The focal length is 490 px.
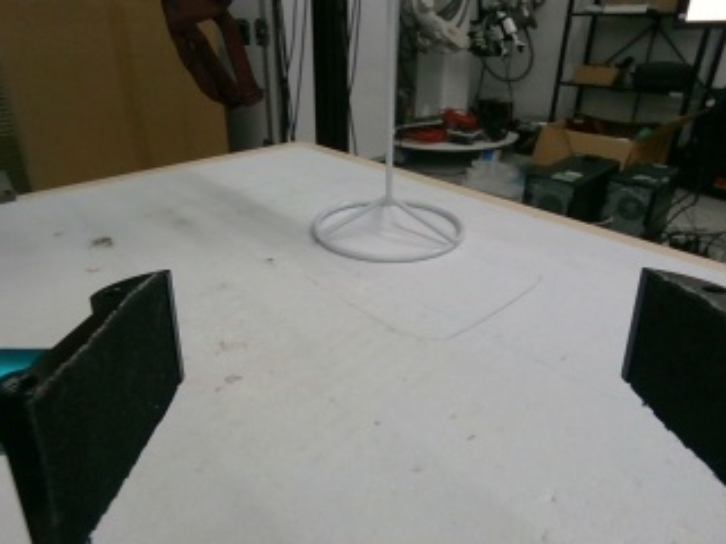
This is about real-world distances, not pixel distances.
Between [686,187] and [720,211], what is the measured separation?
0.933 feet

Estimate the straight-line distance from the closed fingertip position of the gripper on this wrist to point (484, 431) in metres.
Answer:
0.151

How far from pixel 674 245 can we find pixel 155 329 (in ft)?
7.069

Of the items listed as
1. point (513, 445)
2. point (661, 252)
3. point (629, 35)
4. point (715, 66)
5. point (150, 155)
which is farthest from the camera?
point (629, 35)

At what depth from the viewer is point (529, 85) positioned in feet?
10.361

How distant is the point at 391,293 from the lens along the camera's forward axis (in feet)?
1.148

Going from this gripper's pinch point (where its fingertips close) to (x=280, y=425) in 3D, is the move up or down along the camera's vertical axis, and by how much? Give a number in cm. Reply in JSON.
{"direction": "down", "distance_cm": 6.8}

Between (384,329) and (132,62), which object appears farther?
(132,62)

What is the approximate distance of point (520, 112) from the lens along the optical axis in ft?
10.672

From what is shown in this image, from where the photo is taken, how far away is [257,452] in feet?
0.731

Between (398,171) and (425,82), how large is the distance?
2543 millimetres

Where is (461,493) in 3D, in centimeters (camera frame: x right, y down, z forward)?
(4.1, 9.2, 20.6)

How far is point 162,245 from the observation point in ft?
1.378

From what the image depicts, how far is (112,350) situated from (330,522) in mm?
160

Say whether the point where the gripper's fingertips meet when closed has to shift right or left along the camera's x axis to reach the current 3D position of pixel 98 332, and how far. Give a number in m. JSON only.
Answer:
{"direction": "left", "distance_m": 0.038}

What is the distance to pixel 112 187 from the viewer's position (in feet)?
1.851

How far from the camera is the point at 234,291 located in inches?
13.88

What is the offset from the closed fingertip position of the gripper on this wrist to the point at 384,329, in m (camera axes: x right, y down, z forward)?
(0.008, 0.030, 0.197)

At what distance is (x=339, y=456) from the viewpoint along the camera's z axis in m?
0.222

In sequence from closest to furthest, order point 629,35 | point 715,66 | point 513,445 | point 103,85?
1. point 513,445
2. point 103,85
3. point 715,66
4. point 629,35

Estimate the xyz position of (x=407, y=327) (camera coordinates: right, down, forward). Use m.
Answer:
(0.028, 0.035, 0.314)

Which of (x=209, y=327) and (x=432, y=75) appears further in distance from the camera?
(x=432, y=75)

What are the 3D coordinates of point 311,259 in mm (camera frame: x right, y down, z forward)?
(-41, -10, 398)

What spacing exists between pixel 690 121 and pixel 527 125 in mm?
892

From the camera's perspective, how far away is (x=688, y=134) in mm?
2419

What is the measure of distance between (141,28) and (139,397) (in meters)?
1.766

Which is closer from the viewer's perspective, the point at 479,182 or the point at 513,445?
the point at 513,445
